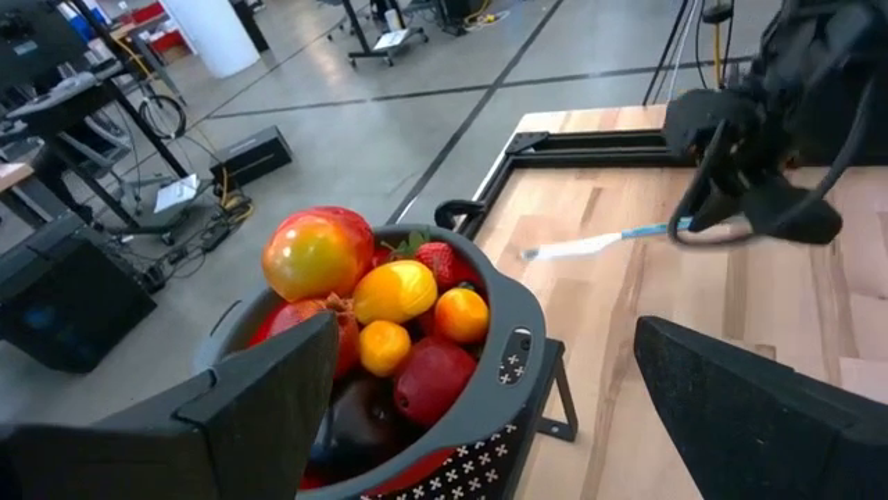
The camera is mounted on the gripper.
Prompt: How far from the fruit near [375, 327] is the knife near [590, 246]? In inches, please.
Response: Around 15.2 in

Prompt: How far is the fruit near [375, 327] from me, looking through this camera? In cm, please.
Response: Around 25.3 cm

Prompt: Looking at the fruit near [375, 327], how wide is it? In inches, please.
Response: Around 1.1 in

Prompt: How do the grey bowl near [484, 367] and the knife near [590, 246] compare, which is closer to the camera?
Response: The grey bowl

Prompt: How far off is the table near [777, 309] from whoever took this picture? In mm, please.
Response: Around 427 mm

